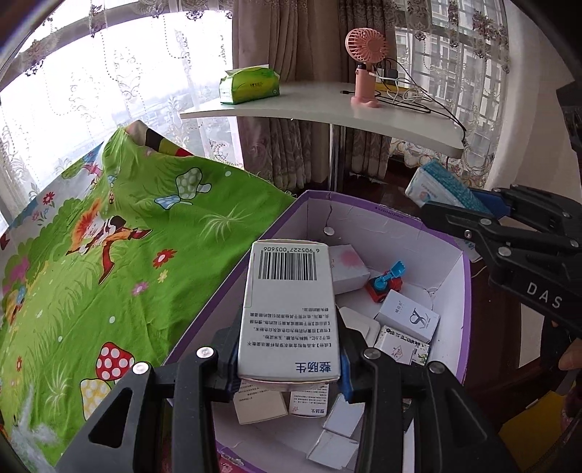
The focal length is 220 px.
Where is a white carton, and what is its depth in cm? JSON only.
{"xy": [291, 309], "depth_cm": 9.1}
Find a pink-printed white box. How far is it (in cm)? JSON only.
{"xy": [347, 267], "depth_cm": 30.6}
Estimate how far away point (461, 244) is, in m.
0.117
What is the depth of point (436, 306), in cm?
27.9
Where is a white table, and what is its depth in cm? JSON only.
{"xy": [400, 123], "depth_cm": 29.4}
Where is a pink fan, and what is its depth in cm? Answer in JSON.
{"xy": [365, 69], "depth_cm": 32.4}
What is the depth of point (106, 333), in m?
0.188
